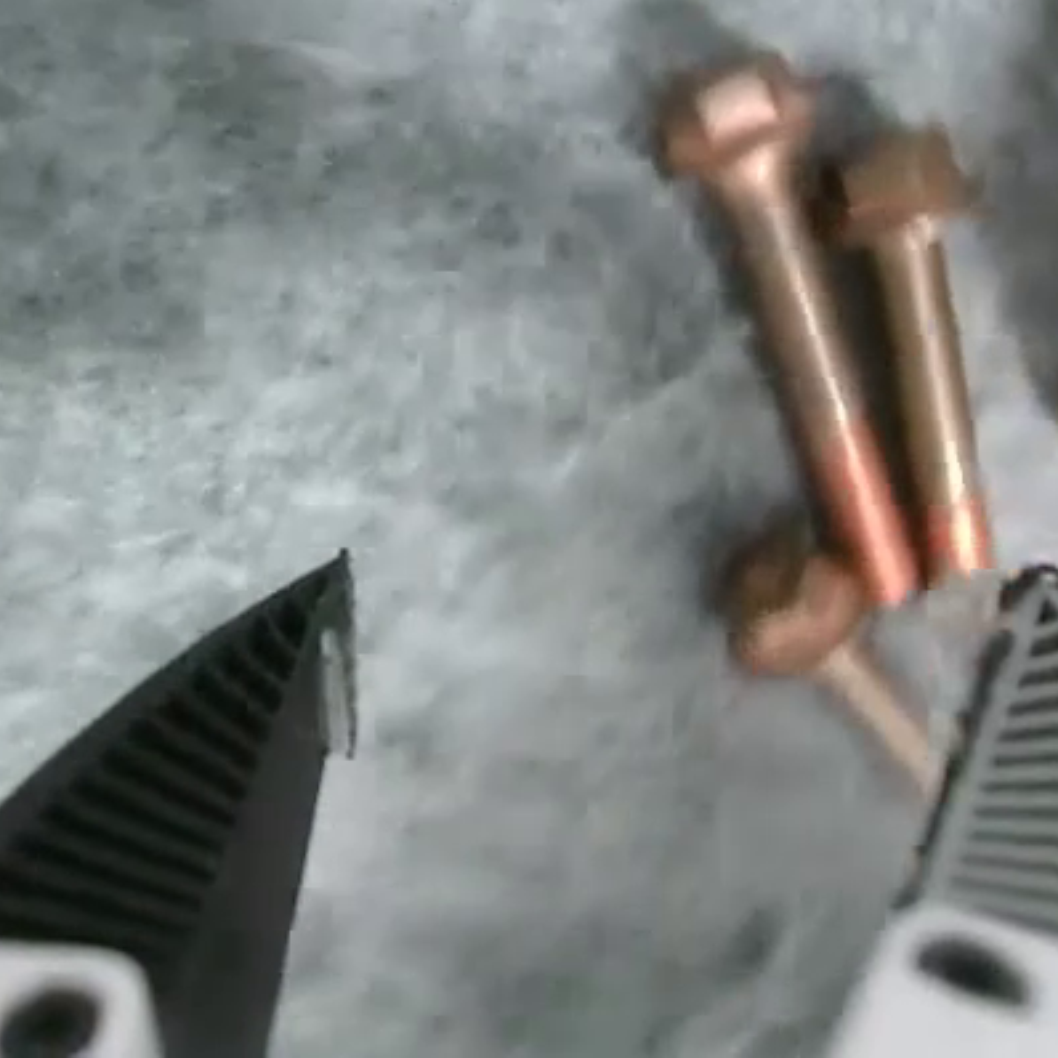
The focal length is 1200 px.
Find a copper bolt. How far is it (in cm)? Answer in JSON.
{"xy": [905, 187], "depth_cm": 14.5}
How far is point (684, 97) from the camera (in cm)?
14.5
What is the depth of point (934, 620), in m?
0.17
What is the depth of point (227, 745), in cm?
10.3
